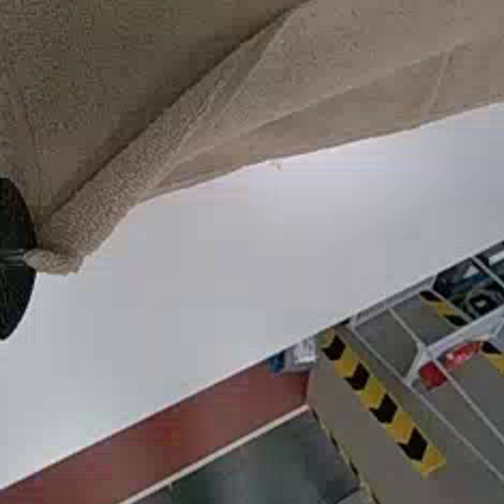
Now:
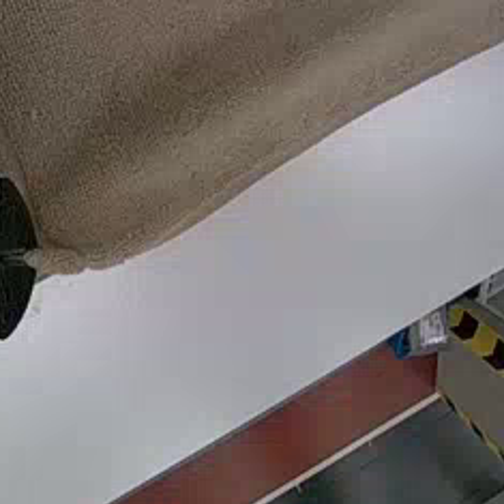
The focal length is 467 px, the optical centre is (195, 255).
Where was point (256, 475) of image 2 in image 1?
[130, 473]
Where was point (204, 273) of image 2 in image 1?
[53, 324]
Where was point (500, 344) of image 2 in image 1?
[360, 367]
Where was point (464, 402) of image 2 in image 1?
[326, 415]
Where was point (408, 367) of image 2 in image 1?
[283, 381]
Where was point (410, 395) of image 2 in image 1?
[282, 406]
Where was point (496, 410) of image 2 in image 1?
[350, 425]
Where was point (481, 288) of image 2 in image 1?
[351, 316]
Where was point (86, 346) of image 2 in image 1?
out of view
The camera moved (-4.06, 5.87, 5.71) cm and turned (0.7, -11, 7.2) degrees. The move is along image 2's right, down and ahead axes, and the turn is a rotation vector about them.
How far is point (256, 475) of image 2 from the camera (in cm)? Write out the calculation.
Match in image 1: (130, 473)
Lens distortion: small
Corrected for the turn = (130, 473) rotated by (-0.7, 11, -7.2) degrees = (248, 480)
Shift in x = 248 - 256 = -8 px, too small to triangulate
Depth: about 249.3 cm
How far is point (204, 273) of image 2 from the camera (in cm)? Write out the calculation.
Match in image 1: (53, 324)
Lens distortion: small
Corrected for the turn = (53, 324) rotated by (-0.7, 11, -7.2) degrees = (156, 338)
Shift in y = 338 - 273 = 65 px
Pixels from centre = 338 - 255 = 83 px
Depth = (focal length * move down - pixels from centre * move ahead) / shift = (467 * 5.87 - 83 * 5.71) / 65 = (2741.29 - 473.93) / 65 = 2267.36 / 65 = 34.9 cm
